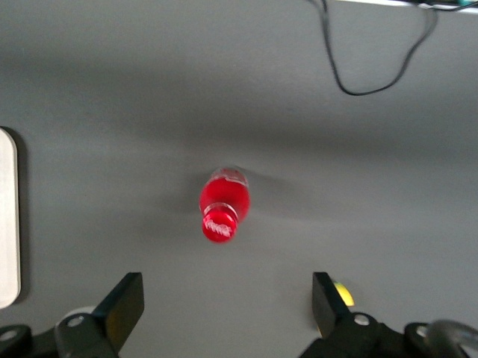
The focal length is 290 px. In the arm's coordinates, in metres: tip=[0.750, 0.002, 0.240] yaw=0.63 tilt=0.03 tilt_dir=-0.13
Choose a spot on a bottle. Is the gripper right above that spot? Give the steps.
Bottle: at (225, 201)
Where the gripper would land: (228, 235)
Error right in the picture ≈ -0.003 m
Error up in the picture ≈ 0.021 m
Picture right, in the arm's axes = (cos(yaw), sin(yaw)) = (cos(0.63), sin(0.63)) = (0.808, 0.589)
Picture up, in the arm's axes = (-sin(yaw), cos(yaw)) = (-0.589, 0.808)
Move = error right * picture right + error up * picture up = -0.003 * (0.808, 0.589) + 0.021 * (-0.589, 0.808) = (-0.015, 0.015) m
Goal = tip + move = (0.750, 0.002) + (-0.015, 0.015) = (0.735, 0.017) m
Length of the move = sqrt((-0.015)^2 + 0.015^2) = 0.021 m
Lined up (within 0.02 m)? 0.021 >= 0.02, so no
